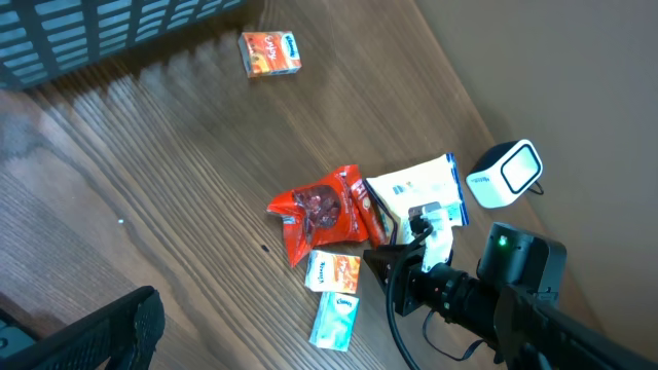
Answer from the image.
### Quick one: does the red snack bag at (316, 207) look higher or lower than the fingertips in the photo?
higher

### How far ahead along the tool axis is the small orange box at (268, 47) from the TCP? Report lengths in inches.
15.8 in

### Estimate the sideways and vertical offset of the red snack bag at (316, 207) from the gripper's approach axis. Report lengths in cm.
left by 1.7 cm and down by 14.0 cm

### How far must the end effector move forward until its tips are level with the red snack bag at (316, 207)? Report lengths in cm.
30.0 cm

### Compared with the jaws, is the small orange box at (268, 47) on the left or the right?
left

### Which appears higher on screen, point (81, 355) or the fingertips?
the fingertips

